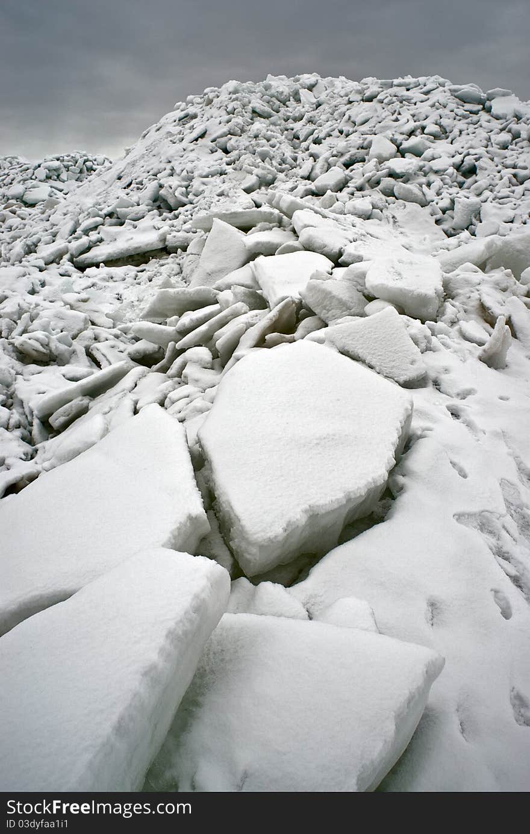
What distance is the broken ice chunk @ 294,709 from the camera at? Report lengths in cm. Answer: Approximately 207 centimetres
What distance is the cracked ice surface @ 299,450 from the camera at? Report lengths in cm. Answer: Approximately 335 centimetres
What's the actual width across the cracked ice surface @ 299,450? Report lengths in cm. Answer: Approximately 148 centimetres
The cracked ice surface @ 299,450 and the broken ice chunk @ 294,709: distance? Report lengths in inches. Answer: Approximately 63 inches
